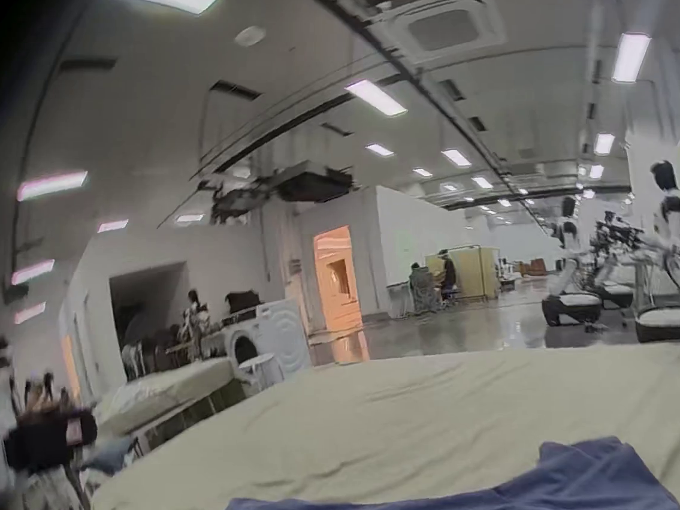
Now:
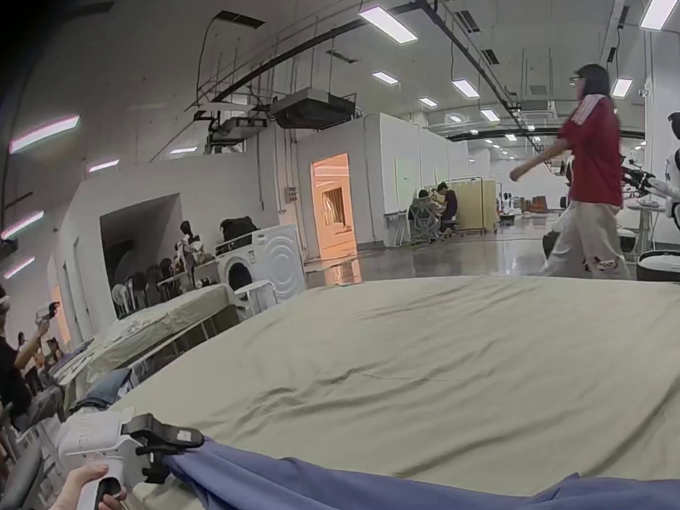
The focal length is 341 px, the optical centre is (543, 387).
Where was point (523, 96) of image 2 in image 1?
[513, 161]
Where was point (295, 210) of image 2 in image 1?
[300, 282]
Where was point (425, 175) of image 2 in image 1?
[424, 245]
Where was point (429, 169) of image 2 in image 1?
[428, 238]
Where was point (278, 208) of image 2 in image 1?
[283, 280]
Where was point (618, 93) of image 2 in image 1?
[602, 149]
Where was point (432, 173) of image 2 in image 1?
[431, 242]
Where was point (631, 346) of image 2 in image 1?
[624, 423]
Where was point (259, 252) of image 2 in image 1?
[264, 325]
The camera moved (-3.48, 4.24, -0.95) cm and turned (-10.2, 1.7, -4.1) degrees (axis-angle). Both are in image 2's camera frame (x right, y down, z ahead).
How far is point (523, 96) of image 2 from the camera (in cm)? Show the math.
In image 1: (513, 161)
Lens distortion: too large to triangulate
Depth ≈ 642.1 cm
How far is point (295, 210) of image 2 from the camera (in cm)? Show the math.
In image 1: (300, 282)
Lens distortion: too large to triangulate
Depth ≈ 570.0 cm
